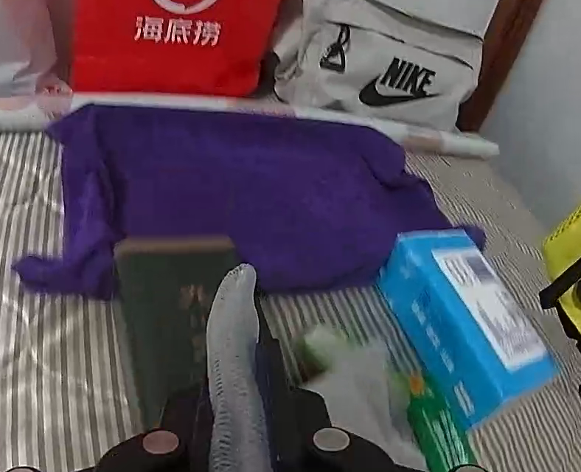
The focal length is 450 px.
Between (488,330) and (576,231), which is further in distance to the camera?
(488,330)

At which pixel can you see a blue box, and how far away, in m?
[462, 322], 0.307 m

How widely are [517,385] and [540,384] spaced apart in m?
0.029

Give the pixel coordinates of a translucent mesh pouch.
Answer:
[237, 433]

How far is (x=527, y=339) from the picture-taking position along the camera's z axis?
314mm

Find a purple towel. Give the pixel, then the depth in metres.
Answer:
[248,197], 0.419 metres

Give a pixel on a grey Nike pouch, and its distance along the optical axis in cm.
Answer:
[381, 71], 55.9 cm

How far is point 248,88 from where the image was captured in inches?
21.39

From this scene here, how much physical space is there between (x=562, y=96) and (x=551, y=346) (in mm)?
495

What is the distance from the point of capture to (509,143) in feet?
2.626

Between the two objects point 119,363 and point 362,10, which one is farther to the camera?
point 362,10

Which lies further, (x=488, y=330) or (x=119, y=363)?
(x=488, y=330)

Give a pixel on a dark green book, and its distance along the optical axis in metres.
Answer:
[167,307], 0.232 metres

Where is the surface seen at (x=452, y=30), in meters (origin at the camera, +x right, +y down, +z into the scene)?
(0.250, -0.305, 0.601)

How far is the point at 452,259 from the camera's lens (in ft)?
1.167

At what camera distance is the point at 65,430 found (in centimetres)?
21.9

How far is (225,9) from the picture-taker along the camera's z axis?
0.458m

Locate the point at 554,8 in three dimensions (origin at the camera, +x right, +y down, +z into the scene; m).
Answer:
(0.499, -0.411, 0.654)

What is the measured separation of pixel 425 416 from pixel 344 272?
0.430 feet

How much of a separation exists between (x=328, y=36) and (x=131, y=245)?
409mm

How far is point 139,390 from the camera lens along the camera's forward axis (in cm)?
19.7

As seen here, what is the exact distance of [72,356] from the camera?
0.255 meters
